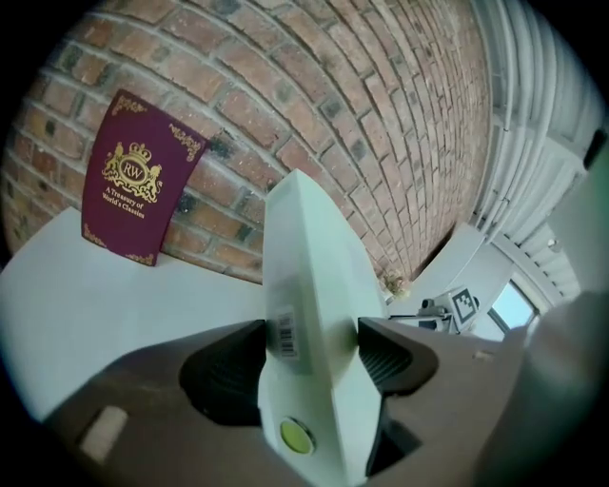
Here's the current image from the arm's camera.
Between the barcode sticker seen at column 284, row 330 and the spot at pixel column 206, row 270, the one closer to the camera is the barcode sticker seen at column 284, row 330.
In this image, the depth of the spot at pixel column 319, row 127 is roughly 210 mm.
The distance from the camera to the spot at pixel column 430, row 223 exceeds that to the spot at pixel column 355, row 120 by 450 mm.
